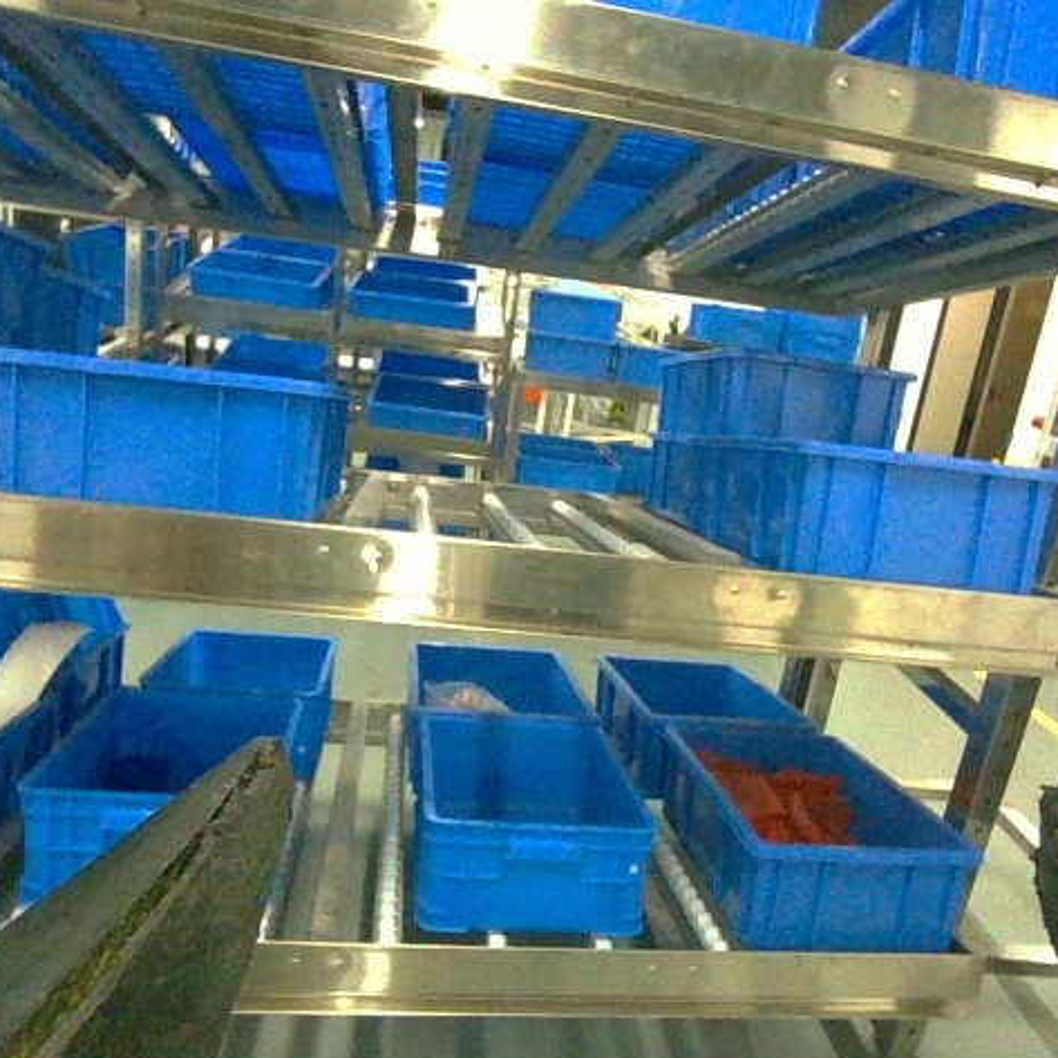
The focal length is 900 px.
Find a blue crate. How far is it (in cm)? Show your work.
Pixel: (891, 893)
Opposite edges: (675, 833), (968, 841)
Size in pixels = sqrt((968 - 675)^2 + (841 - 833)^2) = 293 px
Physical size ≈ 46.0 cm
Distance from the camera = focal length * physical size / size in pixels = 900 * 46.0 / 293 = 141.3 cm
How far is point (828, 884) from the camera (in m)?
1.27
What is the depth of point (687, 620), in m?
1.05
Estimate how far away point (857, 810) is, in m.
1.60
